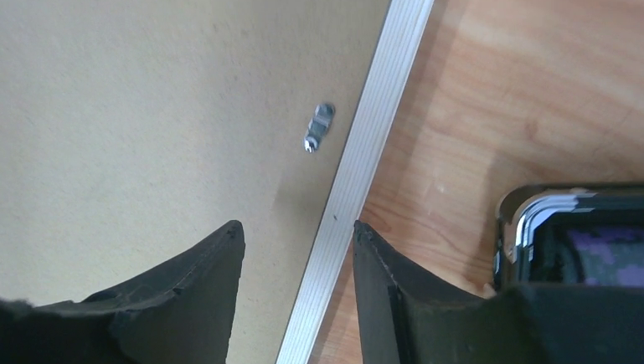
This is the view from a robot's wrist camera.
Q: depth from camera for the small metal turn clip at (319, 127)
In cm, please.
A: around 16.6 cm
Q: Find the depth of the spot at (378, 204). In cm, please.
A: around 17.9 cm
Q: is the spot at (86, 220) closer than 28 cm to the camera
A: yes
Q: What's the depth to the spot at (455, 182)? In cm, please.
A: around 17.2 cm
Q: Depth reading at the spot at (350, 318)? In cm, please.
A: around 19.6 cm
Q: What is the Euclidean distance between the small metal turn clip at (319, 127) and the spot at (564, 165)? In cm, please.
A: around 11.1 cm
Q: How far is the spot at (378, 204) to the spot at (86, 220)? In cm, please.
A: around 15.8 cm
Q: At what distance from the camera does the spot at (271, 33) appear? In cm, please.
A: around 15.7 cm
